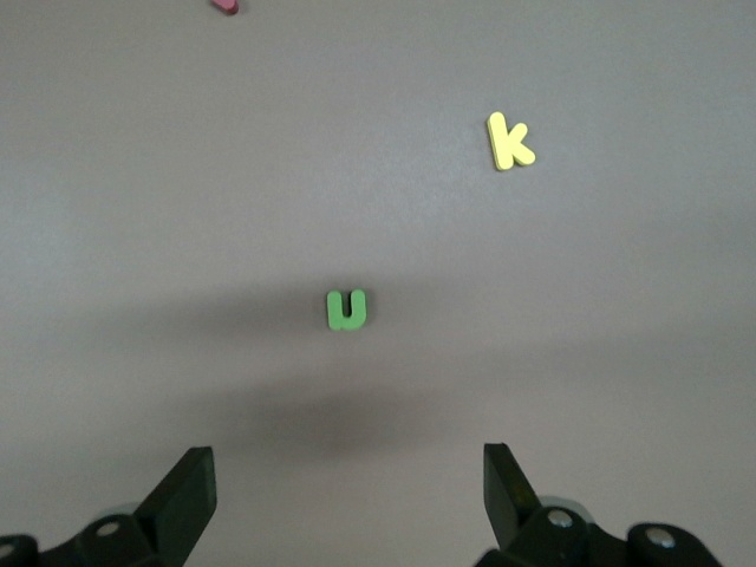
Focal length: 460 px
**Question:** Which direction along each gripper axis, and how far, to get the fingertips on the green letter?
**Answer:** left 13 mm; up 24 mm; forward 119 mm

